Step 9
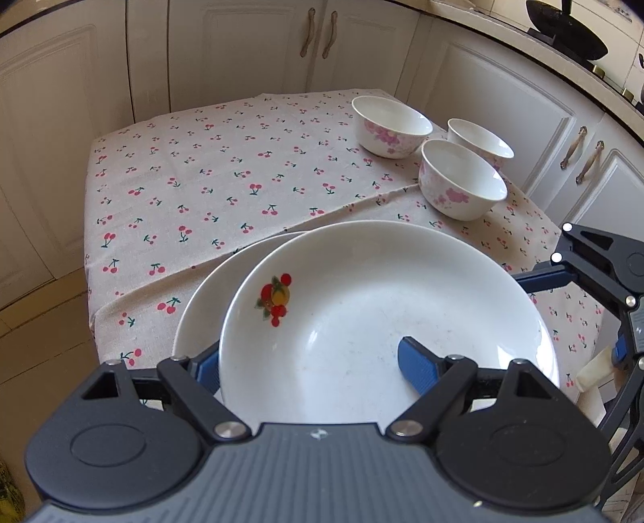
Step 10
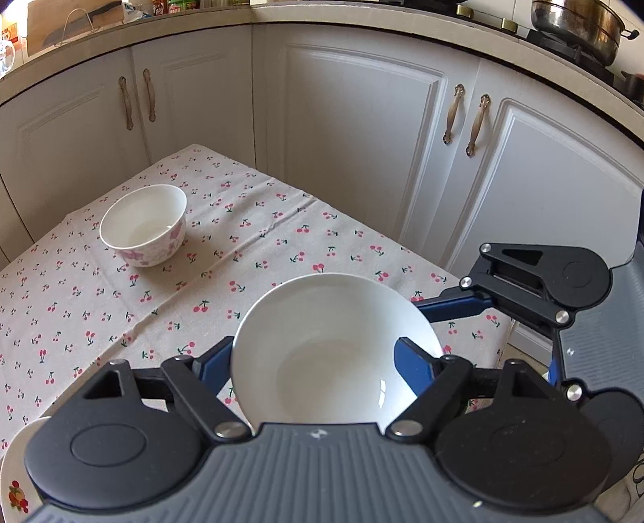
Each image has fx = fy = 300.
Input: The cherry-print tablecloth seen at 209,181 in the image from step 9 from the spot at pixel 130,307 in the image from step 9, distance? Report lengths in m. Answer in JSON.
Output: {"value_m": 0.151}
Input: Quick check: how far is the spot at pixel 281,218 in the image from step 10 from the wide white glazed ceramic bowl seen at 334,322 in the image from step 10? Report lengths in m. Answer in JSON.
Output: {"value_m": 0.218}
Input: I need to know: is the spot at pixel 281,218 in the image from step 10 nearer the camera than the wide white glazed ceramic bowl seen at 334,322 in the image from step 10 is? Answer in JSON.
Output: {"value": false}
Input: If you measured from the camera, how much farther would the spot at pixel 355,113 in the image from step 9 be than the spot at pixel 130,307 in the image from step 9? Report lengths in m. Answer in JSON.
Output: {"value_m": 0.134}
